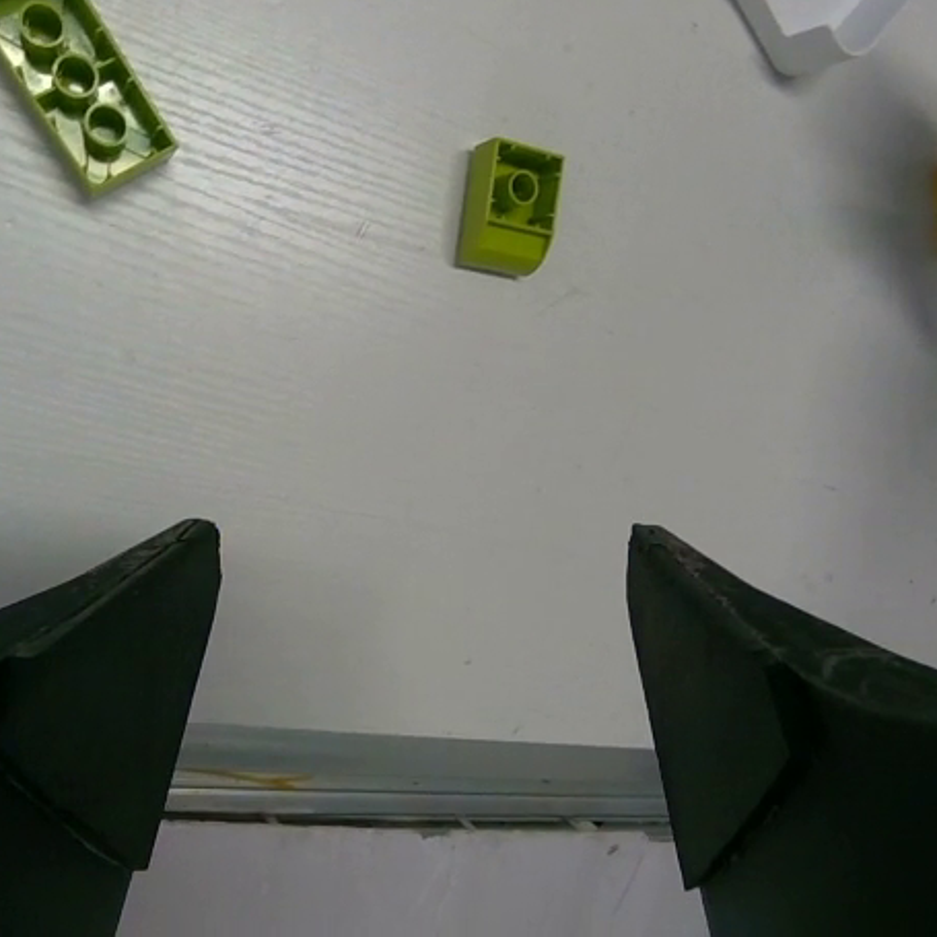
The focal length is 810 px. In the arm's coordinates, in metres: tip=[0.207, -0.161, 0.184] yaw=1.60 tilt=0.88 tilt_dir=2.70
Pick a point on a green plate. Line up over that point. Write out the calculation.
Green plate: at (71, 73)
Spot straight below the gripper: (216, 444)
Offset right in the picture ≈ -0.044 m
Offset up in the picture ≈ 0.121 m
Picture right, in the arm's axes = (cos(yaw), sin(yaw)) = (cos(1.60), sin(1.60)) = (-0.029, 1.000)
Picture up, in the arm's axes = (-sin(yaw), cos(yaw)) = (-1.000, -0.029)
Move = offset right × picture right + offset up × picture up = -0.044 × (-0.029, 1.000) + 0.121 × (-1.000, -0.029) = (-0.120, -0.048) m
New position = tip + move = (0.207, -0.161) + (-0.120, -0.048) = (0.087, -0.209) m
Distance to move = √((-0.120)² + (-0.048)²) = 0.129 m
Lined up before moving (within 0.02 m)? 0.129 ≥ 0.02, so no
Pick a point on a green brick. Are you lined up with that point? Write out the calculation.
Green brick: at (513, 204)
Spot straight below the gripper: (216, 444)
Offset right in the picture ≈ 0.113 m
Offset up in the picture ≈ 0.091 m
Picture right, in the arm's axes = (cos(yaw), sin(yaw)) = (cos(1.60), sin(1.60)) = (-0.029, 1.000)
Picture up, in the arm's axes = (-sin(yaw), cos(yaw)) = (-1.000, -0.029)
Move = offset right × picture right + offset up × picture up = 0.113 × (-0.029, 1.000) + 0.091 × (-1.000, -0.029) = (-0.094, 0.110) m
New position = tip + move = (0.207, -0.161) + (-0.094, 0.110) = (0.113, -0.051) m
Distance to move = √((-0.094)² + 0.110²) = 0.145 m
Lined up (within 0.02 m)? 0.145 ≥ 0.02, so no
